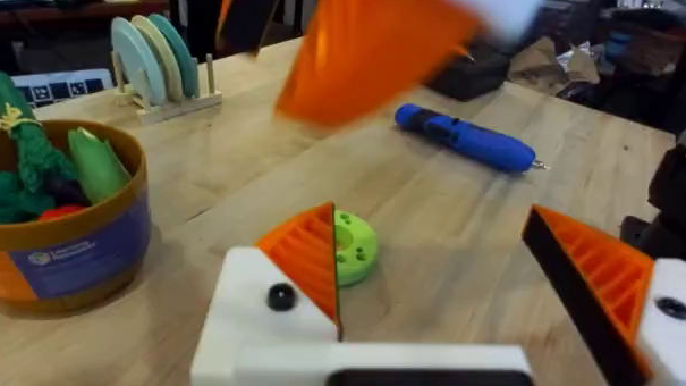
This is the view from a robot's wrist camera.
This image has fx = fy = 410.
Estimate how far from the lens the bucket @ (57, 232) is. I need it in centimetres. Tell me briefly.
25.5 cm.
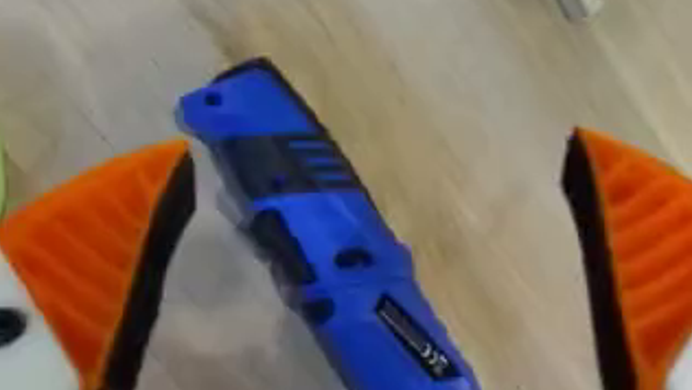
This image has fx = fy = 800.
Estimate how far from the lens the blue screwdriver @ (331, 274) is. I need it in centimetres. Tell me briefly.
27.8 cm.
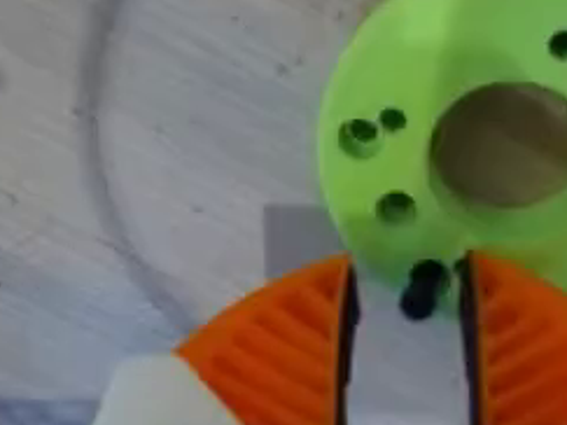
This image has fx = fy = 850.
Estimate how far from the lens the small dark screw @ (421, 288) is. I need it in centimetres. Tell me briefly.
19.5 cm.
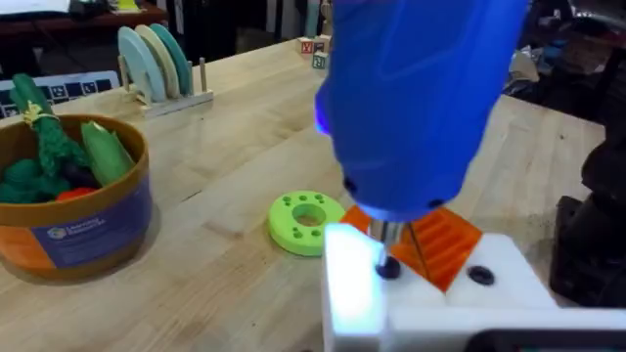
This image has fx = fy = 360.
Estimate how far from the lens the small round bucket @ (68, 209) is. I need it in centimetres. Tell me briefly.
25.8 cm.
